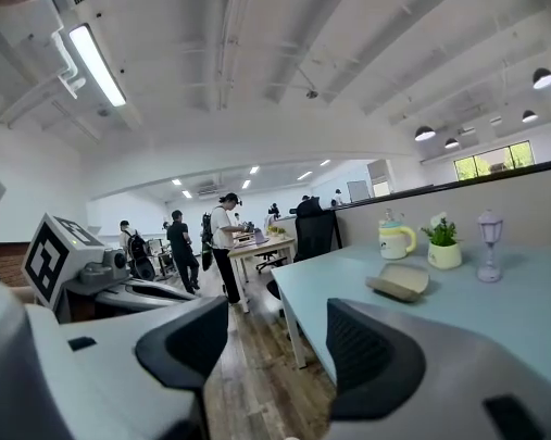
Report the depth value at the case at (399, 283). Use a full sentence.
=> The image puts the case at (399, 283) at a depth of 1.2 ft.
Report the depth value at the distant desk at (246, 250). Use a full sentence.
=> The image puts the distant desk at (246, 250) at a depth of 6.0 ft.
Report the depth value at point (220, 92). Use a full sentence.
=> The image puts point (220, 92) at a depth of 7.7 ft.
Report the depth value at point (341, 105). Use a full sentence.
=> The image puts point (341, 105) at a depth of 12.0 ft.
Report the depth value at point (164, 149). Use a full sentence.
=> The image puts point (164, 149) at a depth of 8.1 ft.
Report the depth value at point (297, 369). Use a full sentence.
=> The image puts point (297, 369) at a depth of 2.9 ft.
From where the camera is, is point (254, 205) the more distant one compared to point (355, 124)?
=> yes
